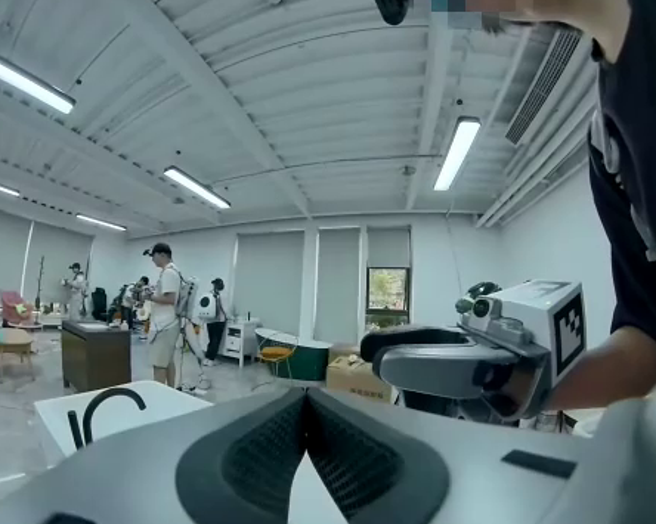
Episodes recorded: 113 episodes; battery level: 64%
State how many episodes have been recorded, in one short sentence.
113 episodes have been recorded.

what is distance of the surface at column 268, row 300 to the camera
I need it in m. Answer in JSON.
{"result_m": 4.01}

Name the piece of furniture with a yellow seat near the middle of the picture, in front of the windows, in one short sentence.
It is a chair.

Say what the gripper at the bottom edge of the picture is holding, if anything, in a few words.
Nothing, it's empty.

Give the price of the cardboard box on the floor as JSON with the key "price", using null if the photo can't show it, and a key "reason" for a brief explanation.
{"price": null, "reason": "The photo doesn't show what the box costs."}

